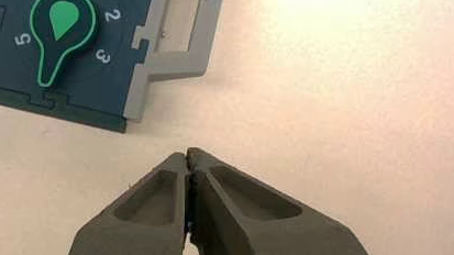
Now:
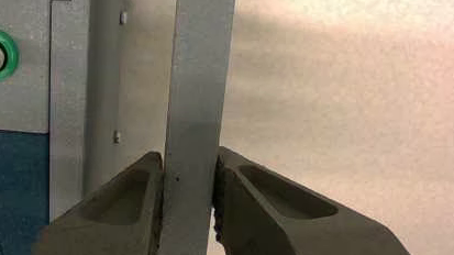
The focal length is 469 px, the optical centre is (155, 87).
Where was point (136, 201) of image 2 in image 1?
on the gripper
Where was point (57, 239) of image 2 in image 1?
on the gripper
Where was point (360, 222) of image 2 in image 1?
on the gripper
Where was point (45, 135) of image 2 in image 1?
out of view
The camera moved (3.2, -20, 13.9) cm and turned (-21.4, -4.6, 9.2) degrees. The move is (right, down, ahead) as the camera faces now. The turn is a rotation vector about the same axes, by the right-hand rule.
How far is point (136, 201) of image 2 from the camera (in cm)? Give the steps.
In image 1: it moves with the camera, so can't triangulate
Depth ≈ 9.8 cm
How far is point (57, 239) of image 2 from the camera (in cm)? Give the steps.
In image 1: it moves with the camera, so can't triangulate
Depth ≈ 8.0 cm
